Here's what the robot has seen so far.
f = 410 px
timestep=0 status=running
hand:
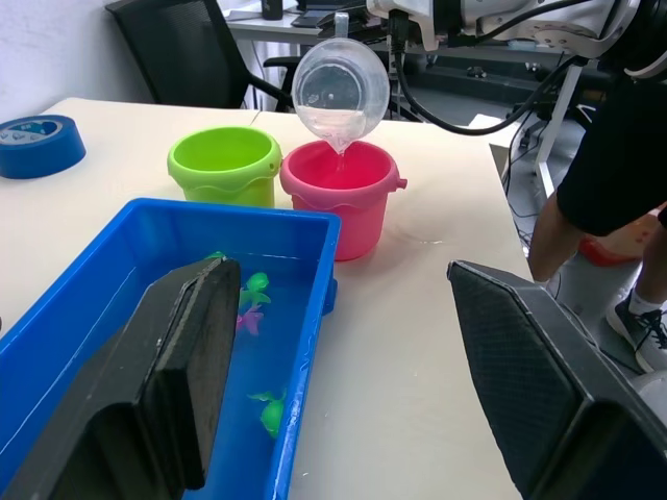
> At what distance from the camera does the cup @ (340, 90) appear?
39.8 cm
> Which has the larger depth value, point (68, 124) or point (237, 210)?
Point (68, 124)
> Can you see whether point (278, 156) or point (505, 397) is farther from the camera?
Point (278, 156)
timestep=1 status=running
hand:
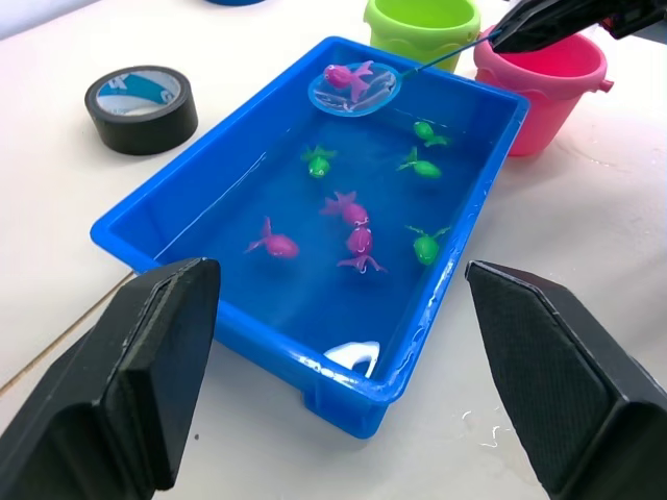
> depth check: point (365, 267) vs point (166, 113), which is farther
Point (166, 113)
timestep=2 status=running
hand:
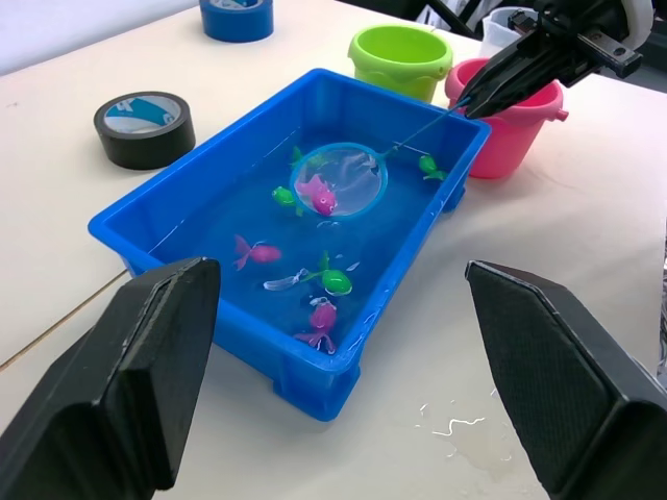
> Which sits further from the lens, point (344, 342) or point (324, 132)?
Point (324, 132)
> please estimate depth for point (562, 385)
6.4 cm
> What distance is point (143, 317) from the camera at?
6.4 cm
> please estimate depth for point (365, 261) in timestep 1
29.2 cm
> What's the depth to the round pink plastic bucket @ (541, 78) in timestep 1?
34.2 cm
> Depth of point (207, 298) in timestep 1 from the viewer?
8.7 cm
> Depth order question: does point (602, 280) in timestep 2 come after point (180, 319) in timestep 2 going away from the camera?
Yes
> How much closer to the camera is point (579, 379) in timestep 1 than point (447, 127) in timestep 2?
32.9 cm
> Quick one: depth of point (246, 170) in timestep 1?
33.6 cm
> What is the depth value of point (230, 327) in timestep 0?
8.7 cm
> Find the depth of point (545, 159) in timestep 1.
42.1 cm
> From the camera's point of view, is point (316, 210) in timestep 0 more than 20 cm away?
Yes
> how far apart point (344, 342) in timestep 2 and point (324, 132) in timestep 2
29.8 cm
